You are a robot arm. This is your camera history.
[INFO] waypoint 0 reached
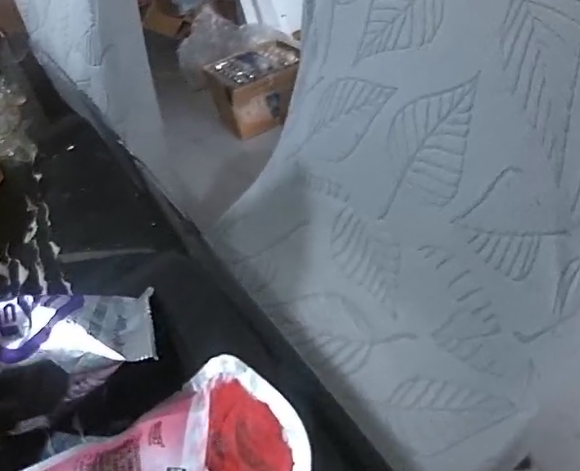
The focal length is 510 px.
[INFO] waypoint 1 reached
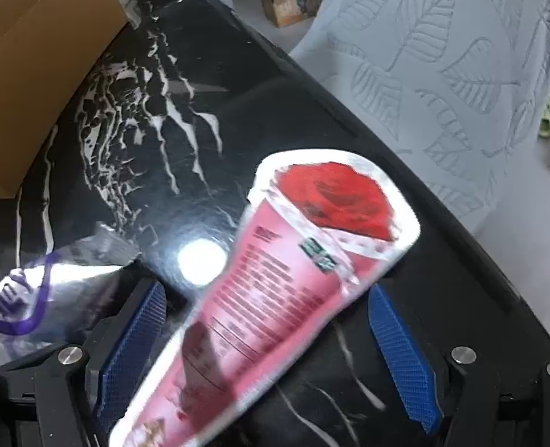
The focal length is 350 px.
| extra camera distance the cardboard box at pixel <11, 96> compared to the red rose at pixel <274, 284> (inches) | 2.5 |
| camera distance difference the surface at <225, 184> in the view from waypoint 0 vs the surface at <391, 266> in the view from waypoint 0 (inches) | 42.5 |
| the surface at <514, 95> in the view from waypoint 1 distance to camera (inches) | 12.6 |
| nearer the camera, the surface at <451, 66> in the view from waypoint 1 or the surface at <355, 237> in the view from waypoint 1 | surface at <355, 237> in the view from waypoint 1 |
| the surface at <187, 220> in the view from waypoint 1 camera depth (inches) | 6.4 |
